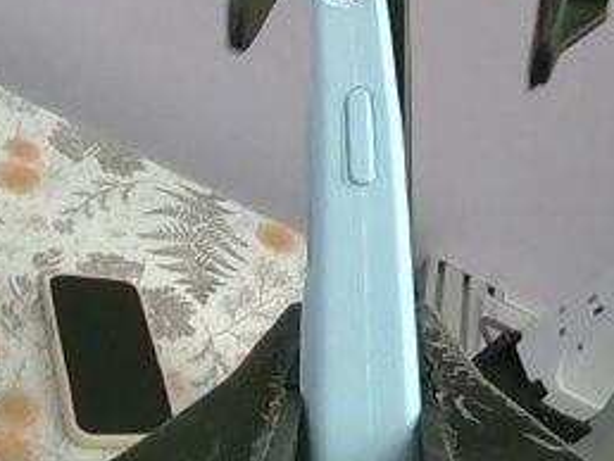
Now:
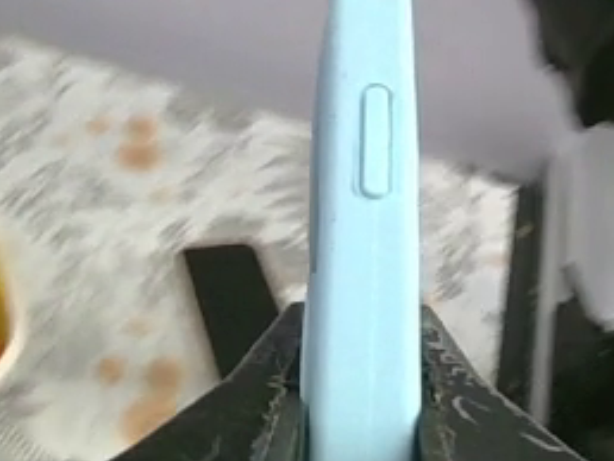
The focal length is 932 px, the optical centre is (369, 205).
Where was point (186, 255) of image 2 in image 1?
[53, 287]
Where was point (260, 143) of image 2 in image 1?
[149, 189]
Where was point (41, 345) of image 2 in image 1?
out of view
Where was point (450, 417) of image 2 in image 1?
on the gripper
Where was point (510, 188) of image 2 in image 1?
hidden
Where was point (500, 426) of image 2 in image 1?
on the gripper
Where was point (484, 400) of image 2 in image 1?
on the gripper
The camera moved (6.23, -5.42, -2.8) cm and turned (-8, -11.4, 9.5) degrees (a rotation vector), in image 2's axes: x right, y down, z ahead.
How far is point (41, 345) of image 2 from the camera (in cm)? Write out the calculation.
In image 1: out of view, so can't triangulate
Depth by eye ≈ 66.6 cm
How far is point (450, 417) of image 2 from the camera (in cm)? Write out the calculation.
In image 1: it moves with the camera, so can't triangulate
Depth by eye ≈ 9.6 cm
